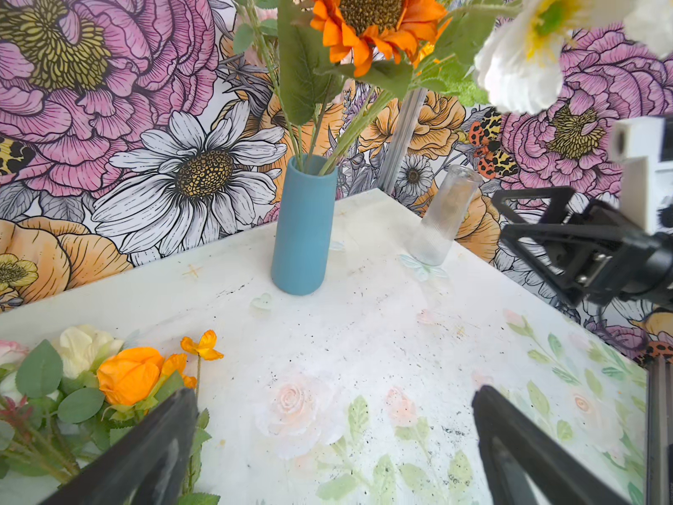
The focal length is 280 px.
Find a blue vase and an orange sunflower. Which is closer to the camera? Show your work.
Blue vase: at (308, 195), depth ~ 39.3 cm
Orange sunflower: at (389, 25), depth ~ 18.1 cm
Compare the depths: 18.1 < 39.3
Closer: orange sunflower
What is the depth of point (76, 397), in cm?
30.1
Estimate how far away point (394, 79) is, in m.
0.189
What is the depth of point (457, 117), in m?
0.732
